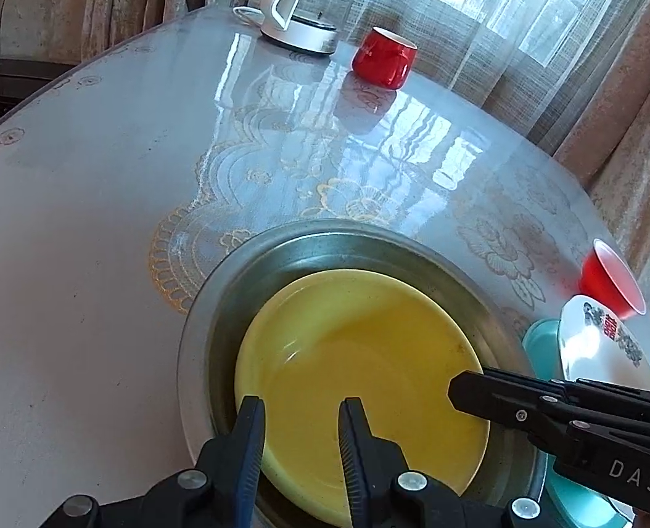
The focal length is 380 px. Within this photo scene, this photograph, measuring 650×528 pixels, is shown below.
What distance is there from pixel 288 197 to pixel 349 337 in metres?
0.135

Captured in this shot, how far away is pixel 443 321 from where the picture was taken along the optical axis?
0.187m

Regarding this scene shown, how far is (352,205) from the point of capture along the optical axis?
308mm

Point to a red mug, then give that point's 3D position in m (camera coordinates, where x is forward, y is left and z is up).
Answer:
(384, 55), at (0.524, -0.096, 0.327)

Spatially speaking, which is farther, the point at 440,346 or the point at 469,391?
the point at 440,346

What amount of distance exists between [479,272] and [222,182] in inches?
9.02

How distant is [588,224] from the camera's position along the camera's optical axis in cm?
62.2

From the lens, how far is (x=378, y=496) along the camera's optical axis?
71 millimetres

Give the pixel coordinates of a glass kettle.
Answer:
(303, 9)

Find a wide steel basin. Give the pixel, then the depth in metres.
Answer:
(323, 246), 0.187 metres

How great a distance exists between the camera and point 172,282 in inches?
7.74

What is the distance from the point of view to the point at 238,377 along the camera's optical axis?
0.437 feet

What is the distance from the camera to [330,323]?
0.597 ft

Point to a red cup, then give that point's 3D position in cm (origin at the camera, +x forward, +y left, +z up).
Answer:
[610, 281], at (35.1, -33.4, -0.9)

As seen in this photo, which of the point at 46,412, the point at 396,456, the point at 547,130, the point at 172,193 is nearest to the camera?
the point at 396,456

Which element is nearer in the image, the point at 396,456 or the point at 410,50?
the point at 396,456

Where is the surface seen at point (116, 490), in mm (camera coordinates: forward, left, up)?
(118, 86, -92)

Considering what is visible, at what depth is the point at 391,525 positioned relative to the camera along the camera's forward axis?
2.50 inches

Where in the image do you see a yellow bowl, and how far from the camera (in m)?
[364, 370], 0.185 m

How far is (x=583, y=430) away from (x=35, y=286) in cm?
25.4

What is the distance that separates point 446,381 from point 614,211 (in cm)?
106.1

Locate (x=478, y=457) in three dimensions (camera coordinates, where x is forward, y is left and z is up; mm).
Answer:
(143, -70, -84)
